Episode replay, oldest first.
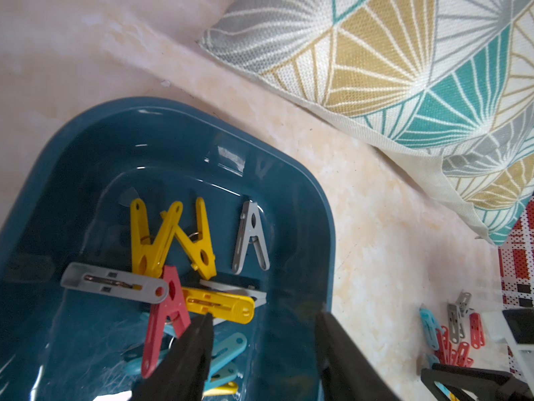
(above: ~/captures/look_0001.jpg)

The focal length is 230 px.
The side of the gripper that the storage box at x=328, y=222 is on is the right.
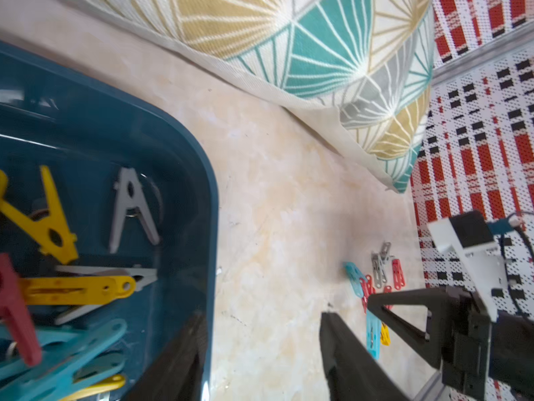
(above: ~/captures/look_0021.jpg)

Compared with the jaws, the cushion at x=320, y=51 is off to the right.
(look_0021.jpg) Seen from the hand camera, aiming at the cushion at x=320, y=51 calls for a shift up.
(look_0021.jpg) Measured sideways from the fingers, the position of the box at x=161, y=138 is seven centimetres left.
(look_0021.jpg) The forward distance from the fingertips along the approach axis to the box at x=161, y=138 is eight centimetres.
